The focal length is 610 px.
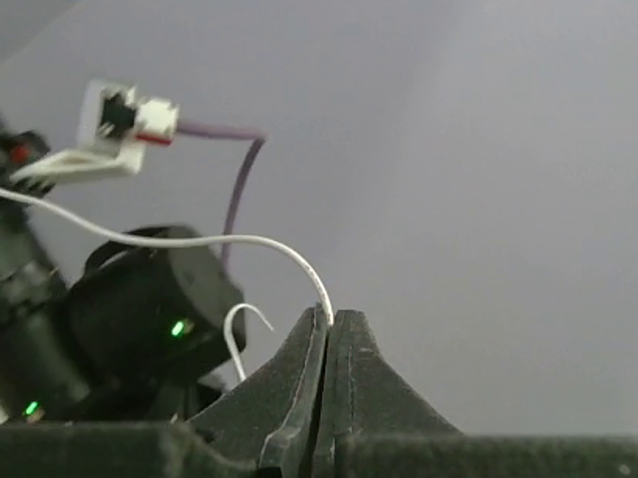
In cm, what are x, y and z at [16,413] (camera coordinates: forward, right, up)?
(28.9, -14.0, -8.1)

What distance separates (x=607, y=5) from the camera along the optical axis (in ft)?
2.388

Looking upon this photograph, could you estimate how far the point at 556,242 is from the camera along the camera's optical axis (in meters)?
0.773

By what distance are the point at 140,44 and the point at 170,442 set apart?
3.077ft

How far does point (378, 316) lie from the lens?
2.769 ft

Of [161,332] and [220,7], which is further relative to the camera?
[220,7]

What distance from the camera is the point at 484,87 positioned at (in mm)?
777

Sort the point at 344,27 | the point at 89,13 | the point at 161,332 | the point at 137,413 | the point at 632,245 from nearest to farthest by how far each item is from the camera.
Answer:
the point at 161,332 → the point at 137,413 → the point at 632,245 → the point at 344,27 → the point at 89,13

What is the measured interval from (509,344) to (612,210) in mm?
219

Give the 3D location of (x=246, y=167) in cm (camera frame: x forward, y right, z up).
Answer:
(87.0, -10.1, 10.1)

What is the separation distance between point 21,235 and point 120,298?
0.211ft

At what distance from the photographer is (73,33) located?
916mm

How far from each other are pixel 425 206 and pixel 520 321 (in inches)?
7.85

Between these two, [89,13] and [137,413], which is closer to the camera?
[137,413]

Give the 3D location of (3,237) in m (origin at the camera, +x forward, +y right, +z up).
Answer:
(0.295, -0.147, 0.001)

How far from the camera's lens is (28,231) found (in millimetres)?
309

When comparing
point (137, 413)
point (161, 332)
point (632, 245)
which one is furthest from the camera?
point (632, 245)

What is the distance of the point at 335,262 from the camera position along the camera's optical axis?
33.52 inches

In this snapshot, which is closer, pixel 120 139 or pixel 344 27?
pixel 120 139

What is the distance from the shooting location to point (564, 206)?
0.766 meters

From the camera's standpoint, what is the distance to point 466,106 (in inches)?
30.90

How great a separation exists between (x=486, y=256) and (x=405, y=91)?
0.799ft

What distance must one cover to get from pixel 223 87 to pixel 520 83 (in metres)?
0.405
